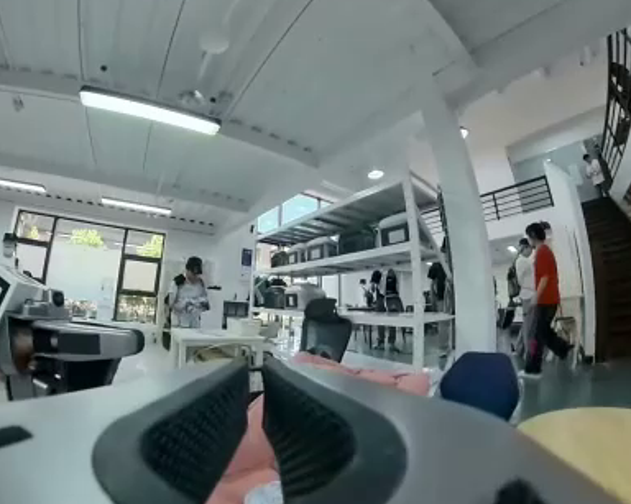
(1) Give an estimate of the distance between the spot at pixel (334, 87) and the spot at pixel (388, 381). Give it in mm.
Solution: 2238 mm.
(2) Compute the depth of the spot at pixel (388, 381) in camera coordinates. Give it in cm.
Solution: 91.4 cm.
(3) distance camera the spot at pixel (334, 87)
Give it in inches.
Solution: 79.2 in.
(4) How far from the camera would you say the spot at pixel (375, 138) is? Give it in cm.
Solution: 232.1 cm.
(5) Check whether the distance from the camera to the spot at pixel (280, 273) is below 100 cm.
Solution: No.
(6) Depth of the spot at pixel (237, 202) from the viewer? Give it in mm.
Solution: 4326 mm.
